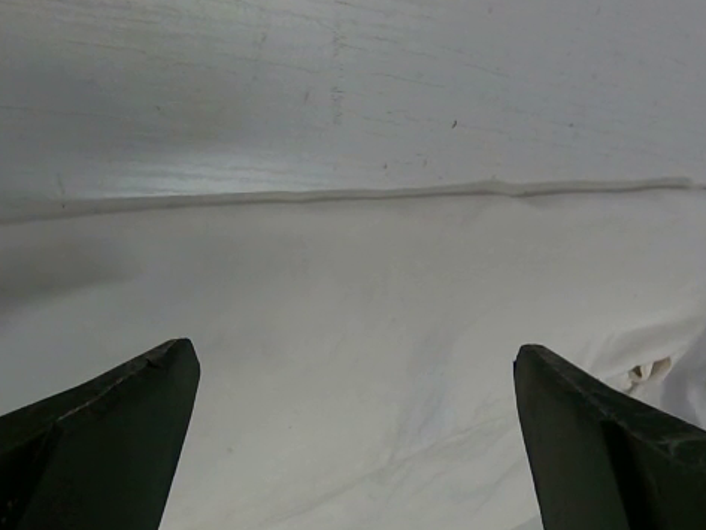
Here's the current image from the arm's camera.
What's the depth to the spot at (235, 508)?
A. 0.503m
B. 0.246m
B
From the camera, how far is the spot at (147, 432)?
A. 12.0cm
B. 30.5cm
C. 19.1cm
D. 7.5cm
A
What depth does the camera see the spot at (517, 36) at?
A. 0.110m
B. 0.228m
B
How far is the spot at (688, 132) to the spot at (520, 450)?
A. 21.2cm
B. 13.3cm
A
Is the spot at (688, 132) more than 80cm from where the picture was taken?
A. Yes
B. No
B
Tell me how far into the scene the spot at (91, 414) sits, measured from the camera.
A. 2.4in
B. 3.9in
B
